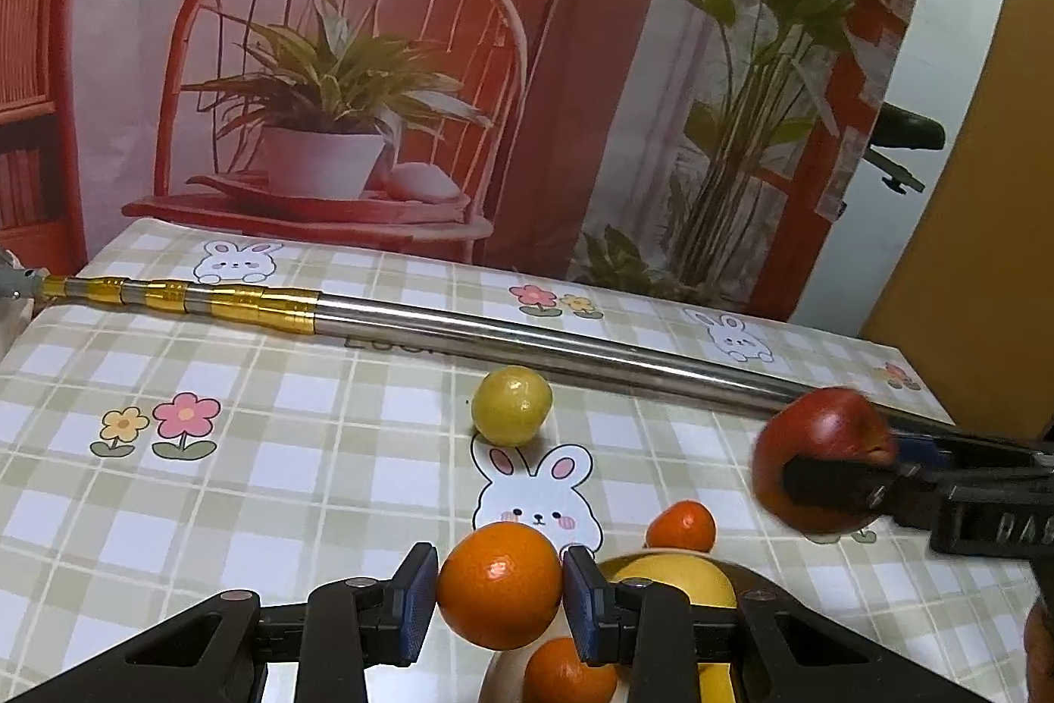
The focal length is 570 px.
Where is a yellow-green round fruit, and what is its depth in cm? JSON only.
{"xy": [512, 407], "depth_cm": 29.9}
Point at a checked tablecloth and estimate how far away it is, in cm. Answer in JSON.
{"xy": [205, 502], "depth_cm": 24.8}
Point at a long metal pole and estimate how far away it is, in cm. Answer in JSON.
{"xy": [546, 354], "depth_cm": 37.1}
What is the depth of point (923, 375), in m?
0.563
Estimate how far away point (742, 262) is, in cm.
71.0
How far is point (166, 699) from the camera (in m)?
0.057
